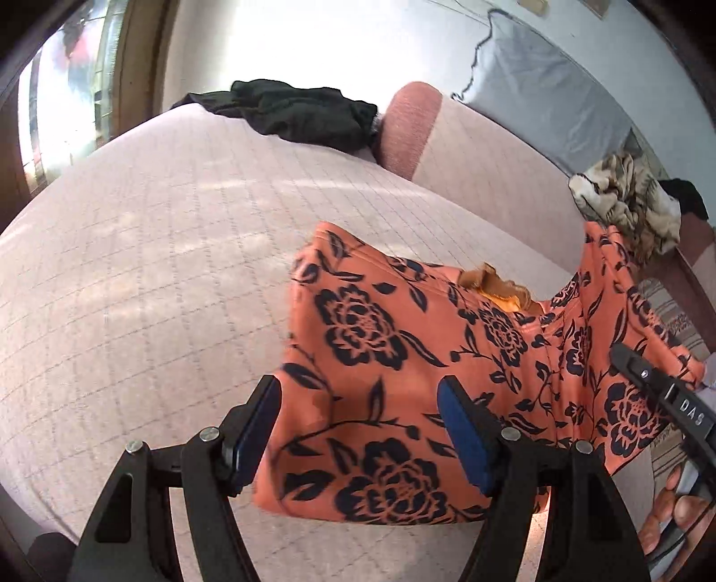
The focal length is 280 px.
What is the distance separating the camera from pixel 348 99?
1.506 feet

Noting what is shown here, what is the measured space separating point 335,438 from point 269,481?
0.046 m

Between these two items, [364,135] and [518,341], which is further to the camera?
[364,135]

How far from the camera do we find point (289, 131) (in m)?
0.409

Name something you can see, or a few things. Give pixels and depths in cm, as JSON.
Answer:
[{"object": "bed", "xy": [157, 269], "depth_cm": 19.6}]

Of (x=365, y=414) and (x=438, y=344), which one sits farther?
(x=438, y=344)

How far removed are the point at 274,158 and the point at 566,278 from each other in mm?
719

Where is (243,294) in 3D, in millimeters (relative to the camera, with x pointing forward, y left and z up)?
(217, 95, 11)

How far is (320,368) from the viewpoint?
0.165 meters

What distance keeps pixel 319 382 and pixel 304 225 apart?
0.202 meters

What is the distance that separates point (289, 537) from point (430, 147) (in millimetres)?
644

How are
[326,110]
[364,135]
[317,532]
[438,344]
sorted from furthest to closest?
[364,135] > [326,110] > [438,344] > [317,532]

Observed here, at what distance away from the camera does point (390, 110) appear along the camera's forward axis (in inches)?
20.01

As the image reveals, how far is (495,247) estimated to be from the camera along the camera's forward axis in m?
0.467

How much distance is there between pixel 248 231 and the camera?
266 millimetres

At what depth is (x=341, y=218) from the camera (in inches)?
13.26

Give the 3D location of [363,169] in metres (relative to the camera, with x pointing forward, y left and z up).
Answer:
(0.469, -0.011, 0.257)

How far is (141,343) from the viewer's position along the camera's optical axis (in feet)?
0.504
